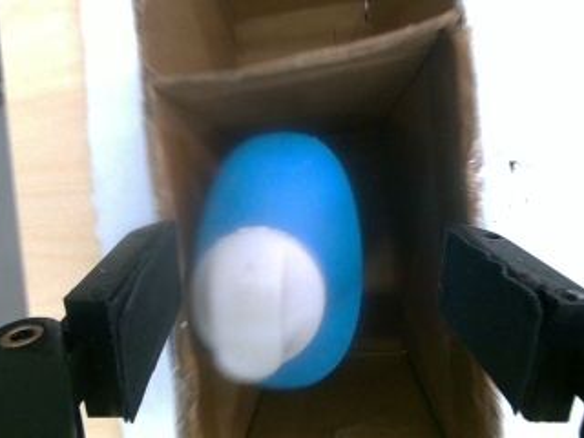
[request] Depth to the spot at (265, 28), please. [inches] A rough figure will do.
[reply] Approximately 11 in
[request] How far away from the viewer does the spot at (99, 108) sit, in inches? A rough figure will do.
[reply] Approximately 12 in
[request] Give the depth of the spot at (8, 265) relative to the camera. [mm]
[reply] Approximately 1037 mm
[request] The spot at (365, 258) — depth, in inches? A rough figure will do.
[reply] Approximately 11 in
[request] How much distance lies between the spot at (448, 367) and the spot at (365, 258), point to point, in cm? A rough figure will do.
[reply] Approximately 12 cm
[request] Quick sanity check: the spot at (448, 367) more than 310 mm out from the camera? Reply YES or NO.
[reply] NO
